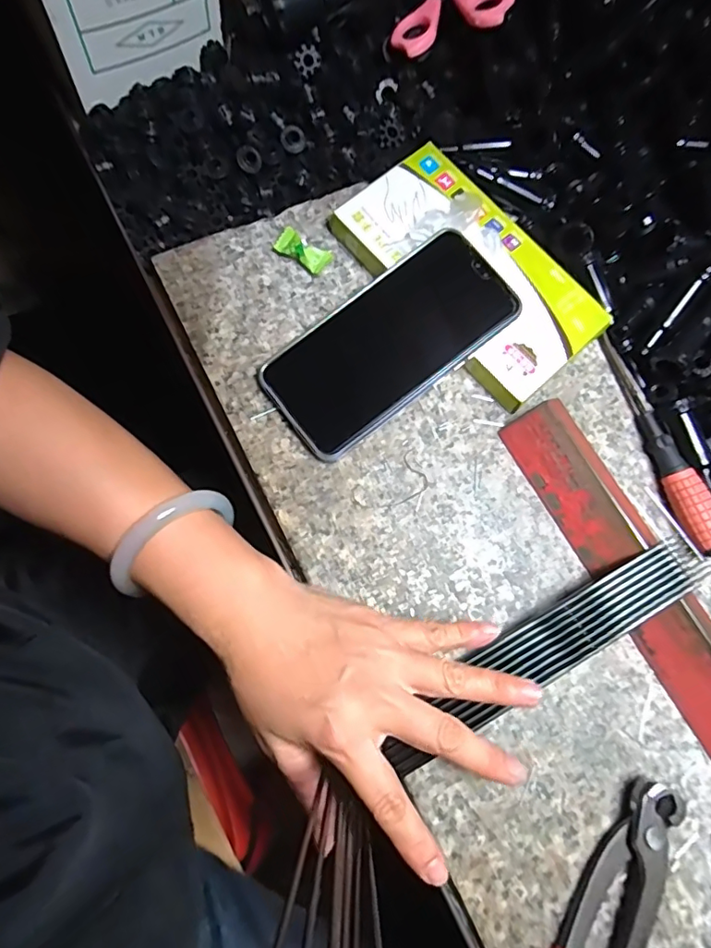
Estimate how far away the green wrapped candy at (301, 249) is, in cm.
36.3
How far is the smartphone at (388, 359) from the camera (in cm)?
33.5
